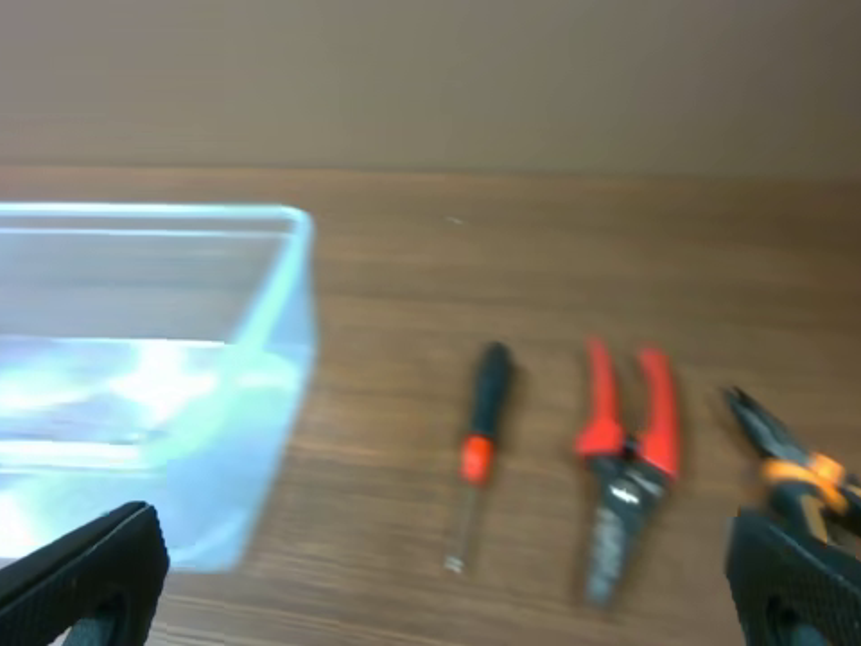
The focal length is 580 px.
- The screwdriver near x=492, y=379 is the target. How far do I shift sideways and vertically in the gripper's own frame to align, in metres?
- 0.025 m to the right, then 0.106 m down
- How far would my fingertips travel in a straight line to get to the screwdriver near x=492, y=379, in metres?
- 0.256 m
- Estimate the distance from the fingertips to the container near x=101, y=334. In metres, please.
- 0.393 m
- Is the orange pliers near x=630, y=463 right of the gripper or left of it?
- right
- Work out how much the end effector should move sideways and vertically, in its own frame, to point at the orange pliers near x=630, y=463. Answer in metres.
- 0.093 m to the right, then 0.120 m down
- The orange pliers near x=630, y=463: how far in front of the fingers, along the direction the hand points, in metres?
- 0.171 m
